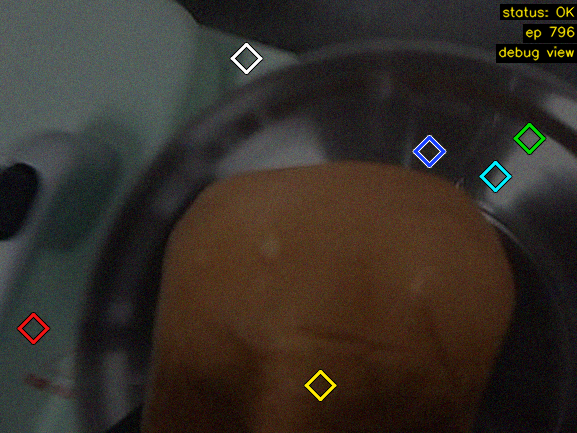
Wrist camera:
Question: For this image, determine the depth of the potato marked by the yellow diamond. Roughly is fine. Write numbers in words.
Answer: eighty-five millimetres

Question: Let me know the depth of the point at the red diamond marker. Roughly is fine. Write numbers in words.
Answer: two hundred thirty millimetres

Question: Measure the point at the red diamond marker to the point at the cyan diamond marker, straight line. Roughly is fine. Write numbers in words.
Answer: one hundred forty-eight millimetres

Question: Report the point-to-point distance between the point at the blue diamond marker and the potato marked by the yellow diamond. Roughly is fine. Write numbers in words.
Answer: one hundred twelve millimetres

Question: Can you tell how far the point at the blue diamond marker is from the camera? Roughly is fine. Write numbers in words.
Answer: one hundred eighty-six millimetres

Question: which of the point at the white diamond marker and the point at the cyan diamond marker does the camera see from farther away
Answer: the point at the white diamond marker

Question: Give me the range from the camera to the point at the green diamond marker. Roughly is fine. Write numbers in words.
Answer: one hundred seventy-four millimetres

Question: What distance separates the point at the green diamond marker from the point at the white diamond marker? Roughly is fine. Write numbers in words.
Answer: one hundred thirty-eight millimetres

